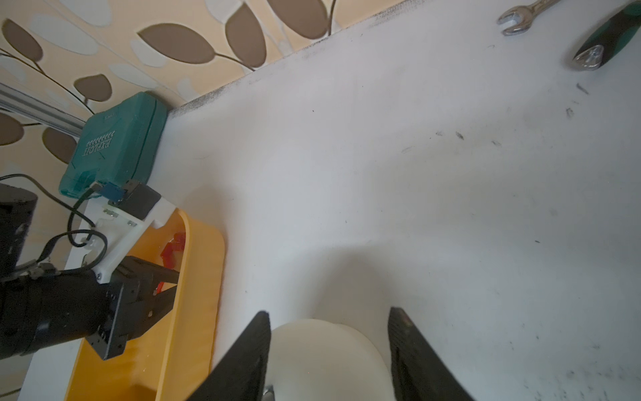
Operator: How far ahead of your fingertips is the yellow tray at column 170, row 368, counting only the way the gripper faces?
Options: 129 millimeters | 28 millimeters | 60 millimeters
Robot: 60 millimeters
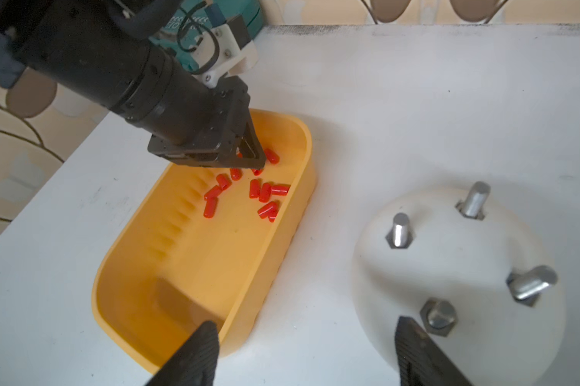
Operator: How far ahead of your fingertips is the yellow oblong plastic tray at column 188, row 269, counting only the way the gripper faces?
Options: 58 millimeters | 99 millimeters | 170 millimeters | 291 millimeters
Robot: 170 millimeters
